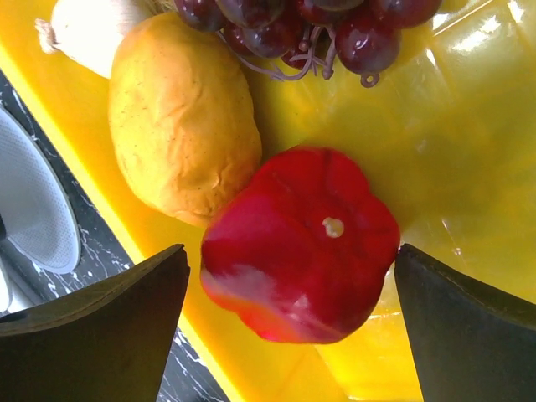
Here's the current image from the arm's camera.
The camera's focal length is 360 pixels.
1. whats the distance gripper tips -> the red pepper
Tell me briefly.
Looks like 2.6 centimetres.
